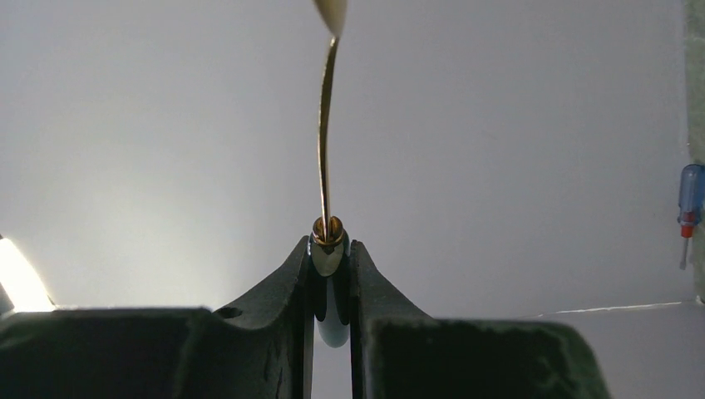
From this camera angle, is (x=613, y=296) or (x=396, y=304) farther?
(x=613, y=296)

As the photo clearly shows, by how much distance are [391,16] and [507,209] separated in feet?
1.046

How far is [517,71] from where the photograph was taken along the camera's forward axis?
455 millimetres

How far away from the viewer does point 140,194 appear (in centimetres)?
57.1

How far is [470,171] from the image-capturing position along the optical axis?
1.728 feet

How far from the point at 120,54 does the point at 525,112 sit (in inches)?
21.74

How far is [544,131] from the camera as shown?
476mm

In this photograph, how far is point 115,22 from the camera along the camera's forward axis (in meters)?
0.467

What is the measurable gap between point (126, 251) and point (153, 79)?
0.312 meters

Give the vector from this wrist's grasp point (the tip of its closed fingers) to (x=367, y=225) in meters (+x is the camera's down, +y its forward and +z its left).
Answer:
(0.023, 0.462, -0.032)

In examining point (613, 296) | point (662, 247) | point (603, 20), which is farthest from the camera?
point (613, 296)

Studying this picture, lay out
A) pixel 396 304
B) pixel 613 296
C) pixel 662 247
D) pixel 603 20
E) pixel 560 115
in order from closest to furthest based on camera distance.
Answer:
pixel 396 304, pixel 603 20, pixel 560 115, pixel 662 247, pixel 613 296

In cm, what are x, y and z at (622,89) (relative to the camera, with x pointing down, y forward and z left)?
(-13.7, 43.1, -32.9)

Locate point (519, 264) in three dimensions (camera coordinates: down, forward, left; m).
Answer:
(0.100, 0.569, -0.267)

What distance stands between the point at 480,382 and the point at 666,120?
1.830 feet

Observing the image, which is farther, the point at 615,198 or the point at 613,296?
the point at 613,296

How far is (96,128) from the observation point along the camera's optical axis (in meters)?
0.535

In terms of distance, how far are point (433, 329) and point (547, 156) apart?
53.1 centimetres

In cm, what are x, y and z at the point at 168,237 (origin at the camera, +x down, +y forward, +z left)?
(5.9, 59.7, 30.6)

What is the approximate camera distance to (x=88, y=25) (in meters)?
0.475

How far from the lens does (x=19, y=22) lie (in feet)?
1.600

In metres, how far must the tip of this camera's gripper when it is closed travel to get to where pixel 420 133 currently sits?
0.406

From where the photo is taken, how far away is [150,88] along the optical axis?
1.633ft

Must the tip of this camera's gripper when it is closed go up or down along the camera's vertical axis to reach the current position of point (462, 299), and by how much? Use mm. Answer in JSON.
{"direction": "down", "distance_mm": 153}

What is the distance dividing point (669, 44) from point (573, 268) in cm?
31.7

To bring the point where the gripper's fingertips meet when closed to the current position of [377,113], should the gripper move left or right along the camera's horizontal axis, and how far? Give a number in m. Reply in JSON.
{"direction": "right", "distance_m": 0.043}

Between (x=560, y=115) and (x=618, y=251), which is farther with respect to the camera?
(x=618, y=251)
